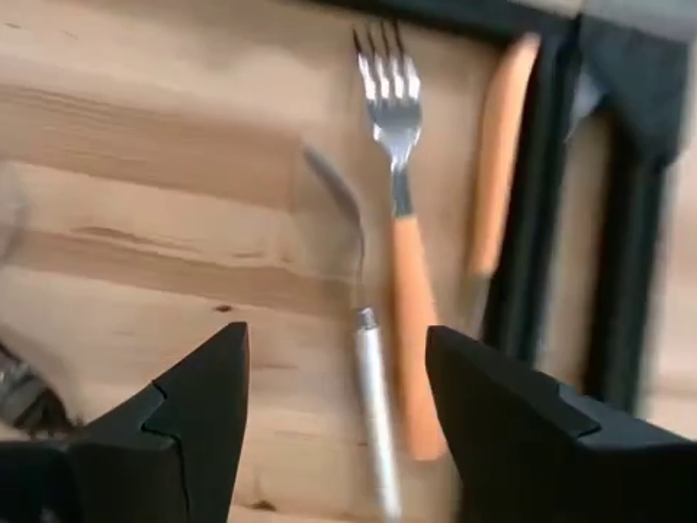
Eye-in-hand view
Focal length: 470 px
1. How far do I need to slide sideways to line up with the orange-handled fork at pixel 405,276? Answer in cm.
right by 3.4 cm
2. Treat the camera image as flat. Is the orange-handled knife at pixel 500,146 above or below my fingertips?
above
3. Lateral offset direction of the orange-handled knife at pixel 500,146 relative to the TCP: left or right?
right
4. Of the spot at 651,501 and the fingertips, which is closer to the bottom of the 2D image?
the spot at 651,501
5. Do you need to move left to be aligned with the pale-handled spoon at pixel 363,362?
no
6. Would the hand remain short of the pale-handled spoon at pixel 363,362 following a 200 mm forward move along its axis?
no
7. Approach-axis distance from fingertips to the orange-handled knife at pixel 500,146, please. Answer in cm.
12.5 cm
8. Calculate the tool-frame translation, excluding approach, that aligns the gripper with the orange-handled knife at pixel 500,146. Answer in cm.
right by 7.8 cm / up by 2.9 cm
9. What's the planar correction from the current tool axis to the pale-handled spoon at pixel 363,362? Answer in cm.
right by 1.5 cm / down by 6.2 cm
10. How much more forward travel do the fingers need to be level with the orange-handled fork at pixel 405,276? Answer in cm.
10.2 cm
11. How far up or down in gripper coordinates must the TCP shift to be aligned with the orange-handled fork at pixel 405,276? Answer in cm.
down by 2.6 cm
